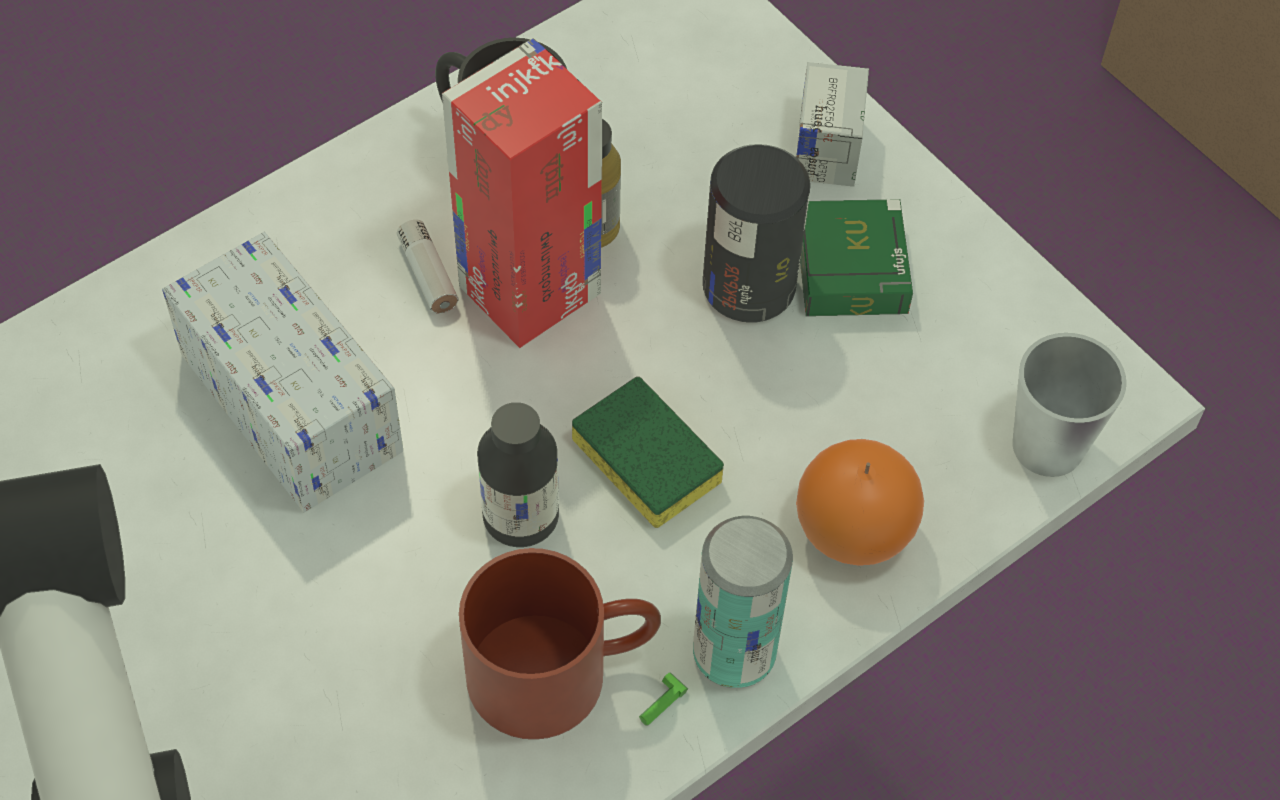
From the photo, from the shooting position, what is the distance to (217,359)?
4.416ft

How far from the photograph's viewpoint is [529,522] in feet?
4.399

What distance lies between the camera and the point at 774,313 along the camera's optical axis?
145.9 cm

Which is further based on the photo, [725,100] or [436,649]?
[725,100]

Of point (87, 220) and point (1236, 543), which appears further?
point (87, 220)

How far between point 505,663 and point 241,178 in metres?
1.497

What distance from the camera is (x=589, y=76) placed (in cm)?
158.3

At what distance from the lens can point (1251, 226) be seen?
267.4cm

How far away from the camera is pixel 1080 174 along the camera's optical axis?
2713 mm

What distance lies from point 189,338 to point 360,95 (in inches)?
55.99

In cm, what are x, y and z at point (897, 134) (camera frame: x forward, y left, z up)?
(155.9, -19.1, 19.7)

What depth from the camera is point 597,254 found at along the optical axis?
1.433 m

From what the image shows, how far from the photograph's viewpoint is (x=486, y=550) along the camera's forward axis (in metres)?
1.365

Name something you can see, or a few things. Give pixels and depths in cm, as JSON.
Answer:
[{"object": "can", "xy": [741, 600], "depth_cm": 121.1}, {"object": "mug", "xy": [540, 634], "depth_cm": 132.9}]

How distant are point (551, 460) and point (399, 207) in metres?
0.296

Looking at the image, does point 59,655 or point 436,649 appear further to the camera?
point 436,649

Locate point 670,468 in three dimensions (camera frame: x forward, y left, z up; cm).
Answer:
(137.3, -2.0, -4.5)

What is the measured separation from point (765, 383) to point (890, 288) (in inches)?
4.32
